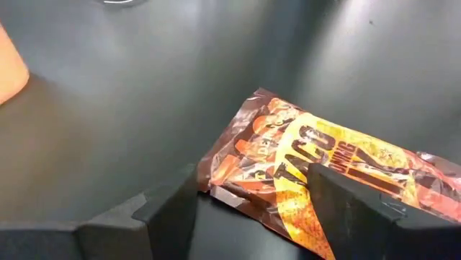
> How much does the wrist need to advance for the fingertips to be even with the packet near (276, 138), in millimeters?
14
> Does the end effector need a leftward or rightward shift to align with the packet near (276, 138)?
right
